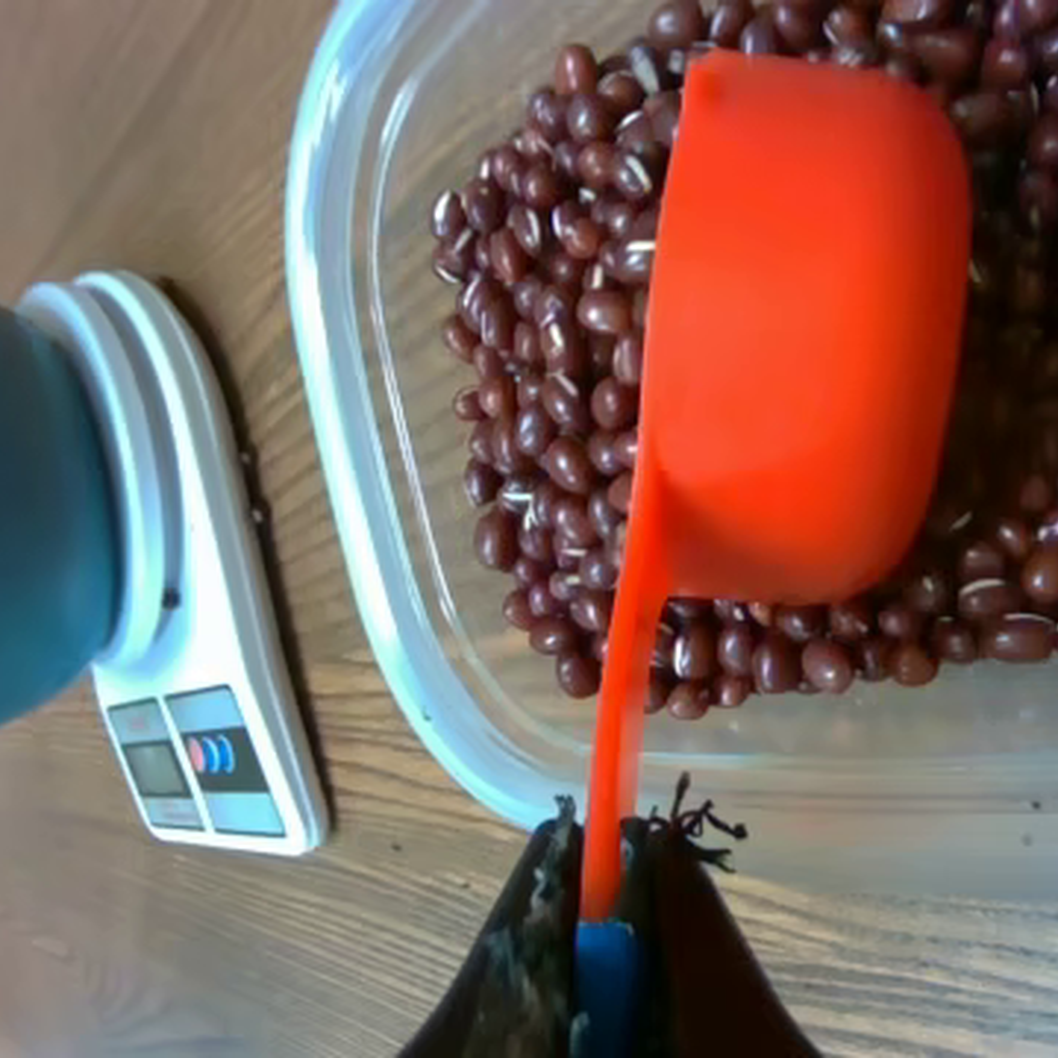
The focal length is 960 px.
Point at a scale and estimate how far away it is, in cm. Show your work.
Location: (195, 700)
Edge pixels: (93, 274), (235, 848)
Span in pixels = √((235 − 93)² + (848 − 274)²) = 591 px
Actual span ≈ 21.3 cm
Distance from the camera = focal length × actual span ÷ span in pixels = 960 × 21.3 ÷ 591 = 34.6 cm
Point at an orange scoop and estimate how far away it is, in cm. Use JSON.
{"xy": [803, 333], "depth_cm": 9.5}
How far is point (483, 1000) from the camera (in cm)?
6.1
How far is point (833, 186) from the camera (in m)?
0.096
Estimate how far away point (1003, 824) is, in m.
0.156
